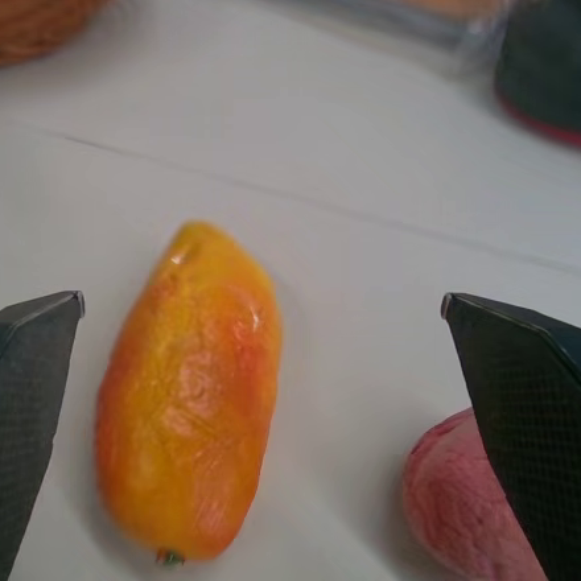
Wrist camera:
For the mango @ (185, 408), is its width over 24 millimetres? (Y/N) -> Y
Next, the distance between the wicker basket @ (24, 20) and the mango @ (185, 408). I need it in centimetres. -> ~20 centimetres
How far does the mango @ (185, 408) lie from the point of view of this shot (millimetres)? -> ~145 millimetres
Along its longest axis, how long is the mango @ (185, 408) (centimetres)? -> ~11 centimetres
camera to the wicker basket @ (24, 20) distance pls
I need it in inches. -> ~10 inches
